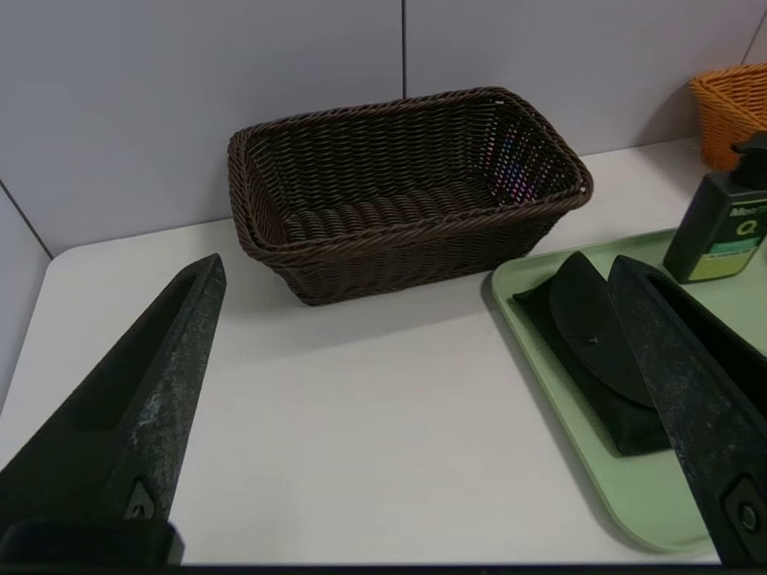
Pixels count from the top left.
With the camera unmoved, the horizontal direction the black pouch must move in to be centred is left.
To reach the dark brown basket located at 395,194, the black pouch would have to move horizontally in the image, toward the left.
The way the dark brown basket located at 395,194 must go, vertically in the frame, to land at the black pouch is down.
